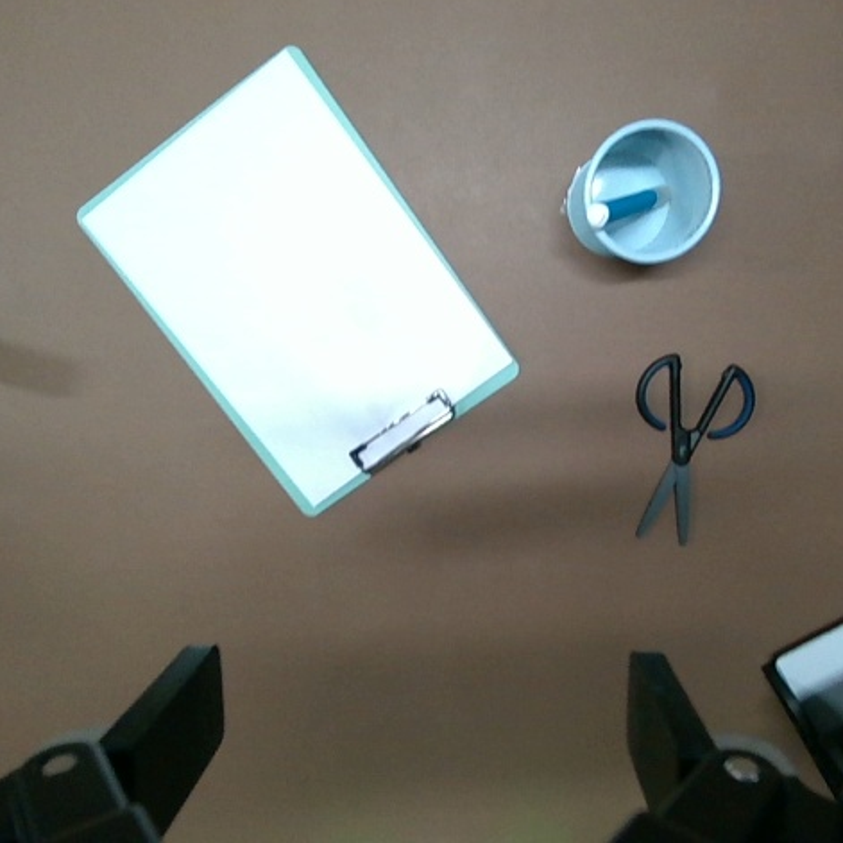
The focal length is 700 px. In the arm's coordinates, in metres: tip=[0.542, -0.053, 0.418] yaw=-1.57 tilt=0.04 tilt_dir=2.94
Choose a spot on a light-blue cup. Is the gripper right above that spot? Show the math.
Light-blue cup: at (641, 203)
Spot straight below the gripper: (463, 410)
Offset right in the picture ~ 0.135 m
Offset up in the picture ~ 0.159 m
Picture right, in the arm's axes = (cos(yaw), sin(yaw)) = (cos(-1.57), sin(-1.57)) = (0.001, -1.000)
Picture up, in the arm's axes = (-sin(yaw), cos(yaw)) = (1.000, 0.001)
Move = offset right * picture right + offset up * picture up = 0.135 * (0.001, -1.000) + 0.159 * (1.000, 0.001) = (0.159, -0.135) m
Goal = tip + move = (0.542, -0.053) + (0.159, -0.135) = (0.701, -0.188) m
Distance to move = sqrt(0.159**2 + (-0.135)**2) = 0.209 m
Lined up (within 0.02 m)? 0.209 >= 0.02, so no
